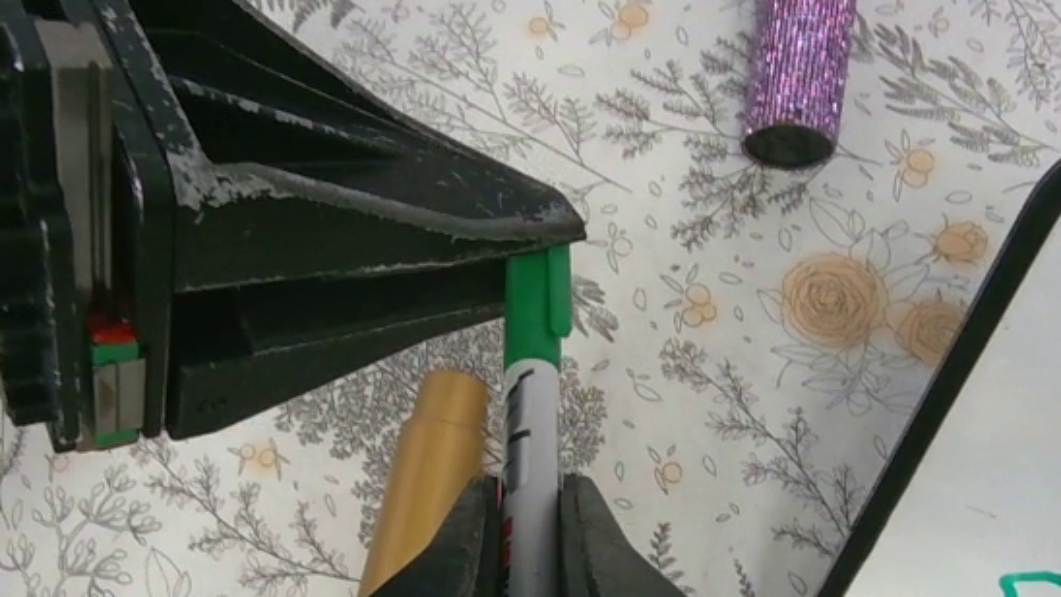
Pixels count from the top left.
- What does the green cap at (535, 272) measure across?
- 1.3 centimeters
